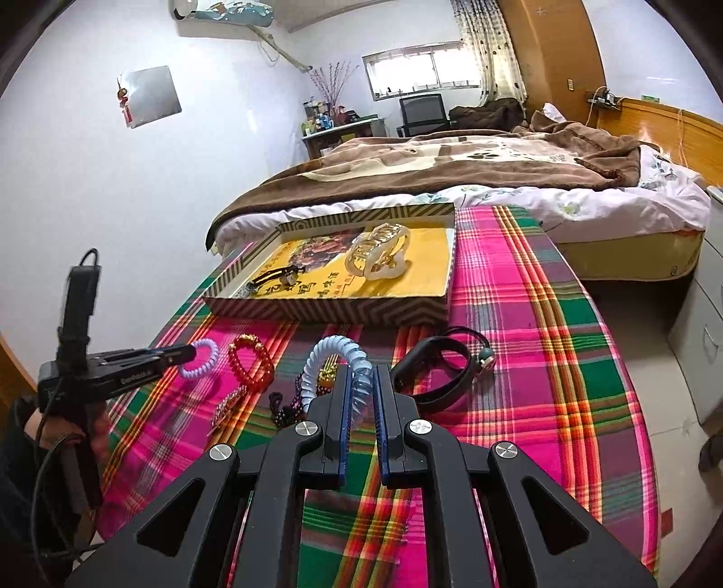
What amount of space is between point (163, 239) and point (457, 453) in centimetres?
161.9

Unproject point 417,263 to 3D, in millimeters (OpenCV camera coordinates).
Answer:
(70, -48, 331)

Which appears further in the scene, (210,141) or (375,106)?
(375,106)

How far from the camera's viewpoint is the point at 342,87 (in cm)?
226.8

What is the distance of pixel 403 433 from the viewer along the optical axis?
0.075m

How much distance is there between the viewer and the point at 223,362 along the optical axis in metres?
0.279

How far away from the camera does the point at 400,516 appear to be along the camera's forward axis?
127 mm

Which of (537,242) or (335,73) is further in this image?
(335,73)

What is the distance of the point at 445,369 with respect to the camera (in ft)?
0.677

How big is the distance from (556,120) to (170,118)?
2467 mm

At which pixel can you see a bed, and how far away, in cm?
[474, 163], 86.0 cm

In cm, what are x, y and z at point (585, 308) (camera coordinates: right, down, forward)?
(21.8, 0.4, 20.4)

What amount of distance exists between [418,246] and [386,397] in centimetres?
30.2

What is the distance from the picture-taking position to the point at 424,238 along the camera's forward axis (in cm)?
37.9

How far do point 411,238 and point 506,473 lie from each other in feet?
1.186

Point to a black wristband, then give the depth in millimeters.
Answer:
[431, 362], 215 millimeters

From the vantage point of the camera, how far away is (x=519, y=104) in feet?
5.654

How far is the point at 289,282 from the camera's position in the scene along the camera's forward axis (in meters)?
0.362

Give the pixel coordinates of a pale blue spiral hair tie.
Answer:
[325, 352]
